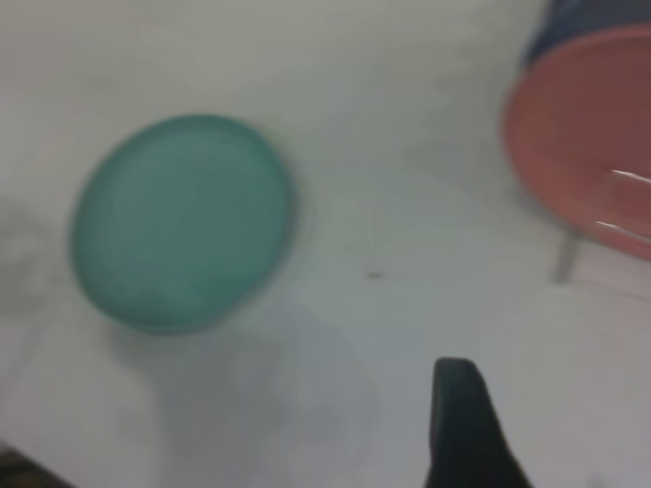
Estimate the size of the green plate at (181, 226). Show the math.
Real span ~ 19.6 cm
Edge pixels: (91, 301), (268, 146)
Span in the image = sqrt((268 - 91)**2 + (301 - 146)**2) = 235 px
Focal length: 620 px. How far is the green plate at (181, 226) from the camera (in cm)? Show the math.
Depth = focal length * real span / span in the image = 620 * 19.6 / 235 = 51.7 cm
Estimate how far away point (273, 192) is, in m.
0.523
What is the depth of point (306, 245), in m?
0.504
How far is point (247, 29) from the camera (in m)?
0.619
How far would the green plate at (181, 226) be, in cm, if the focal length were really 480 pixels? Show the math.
Depth = focal length * real span / span in the image = 480 * 19.6 / 235 = 40.0 cm
